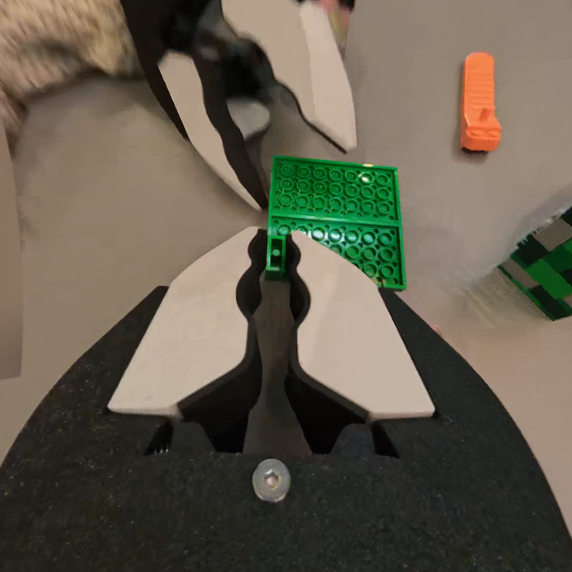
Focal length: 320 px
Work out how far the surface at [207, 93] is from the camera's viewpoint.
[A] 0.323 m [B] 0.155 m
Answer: [B] 0.155 m
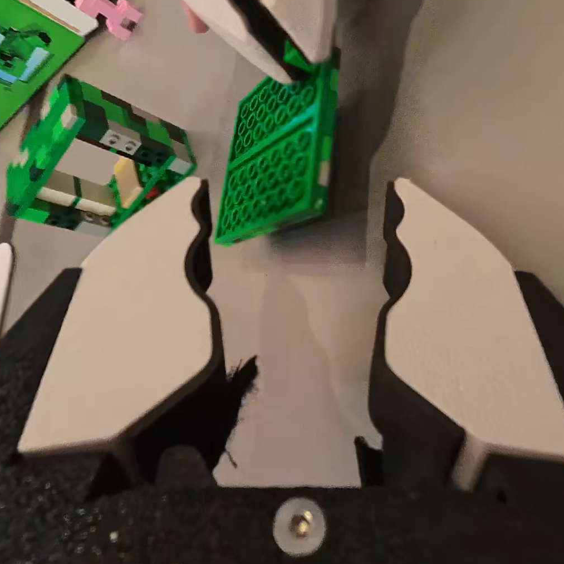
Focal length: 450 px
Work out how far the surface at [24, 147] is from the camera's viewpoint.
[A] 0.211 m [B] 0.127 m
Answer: [A] 0.211 m
